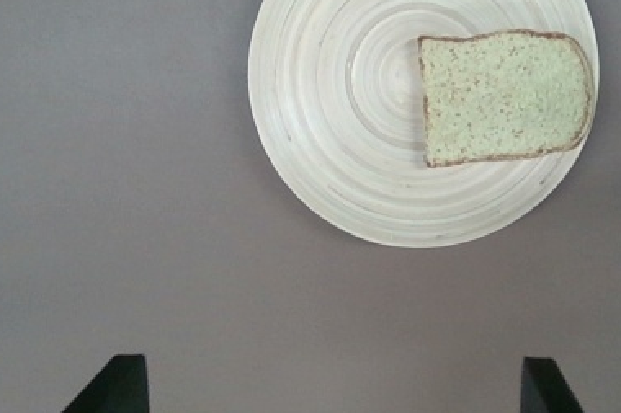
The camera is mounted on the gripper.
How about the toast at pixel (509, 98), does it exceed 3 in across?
Yes.
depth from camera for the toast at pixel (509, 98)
21.5 in.
